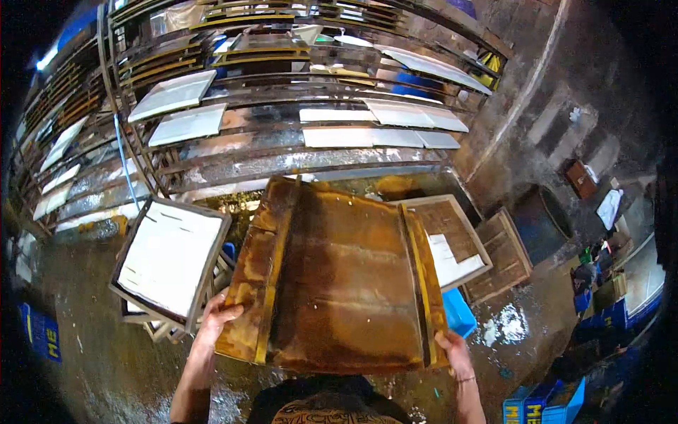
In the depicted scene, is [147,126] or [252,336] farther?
[147,126]

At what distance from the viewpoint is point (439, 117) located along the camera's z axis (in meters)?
1.585

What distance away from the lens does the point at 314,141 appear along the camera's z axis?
152.3 centimetres

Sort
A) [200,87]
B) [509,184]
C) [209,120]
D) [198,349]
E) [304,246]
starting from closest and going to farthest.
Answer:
[198,349]
[304,246]
[200,87]
[209,120]
[509,184]

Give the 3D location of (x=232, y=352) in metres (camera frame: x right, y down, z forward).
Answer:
(-0.184, 0.240, 0.288)

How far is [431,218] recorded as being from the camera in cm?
125.9

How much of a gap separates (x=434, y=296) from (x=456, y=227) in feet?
2.978

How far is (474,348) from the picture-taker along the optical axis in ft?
4.087

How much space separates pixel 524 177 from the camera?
1.522 meters

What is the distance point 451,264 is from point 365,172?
138.2cm

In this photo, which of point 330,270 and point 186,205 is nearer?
point 330,270

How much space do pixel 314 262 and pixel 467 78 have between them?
5.745 ft

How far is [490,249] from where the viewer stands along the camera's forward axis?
4.554ft

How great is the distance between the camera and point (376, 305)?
0.438 m

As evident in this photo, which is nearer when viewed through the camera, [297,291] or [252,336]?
[252,336]

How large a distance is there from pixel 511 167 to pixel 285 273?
2319mm

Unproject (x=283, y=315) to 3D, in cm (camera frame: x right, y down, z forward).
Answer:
(-10.4, 19.2, 37.2)

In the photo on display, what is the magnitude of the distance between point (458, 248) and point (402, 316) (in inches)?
36.33

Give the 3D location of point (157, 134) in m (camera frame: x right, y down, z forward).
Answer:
(-1.180, -0.522, 0.983)

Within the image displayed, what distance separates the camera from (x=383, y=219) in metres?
0.651

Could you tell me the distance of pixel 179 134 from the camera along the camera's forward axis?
1039 mm

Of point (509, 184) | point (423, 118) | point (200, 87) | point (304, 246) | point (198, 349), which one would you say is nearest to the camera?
point (198, 349)

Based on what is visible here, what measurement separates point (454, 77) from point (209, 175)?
2222mm
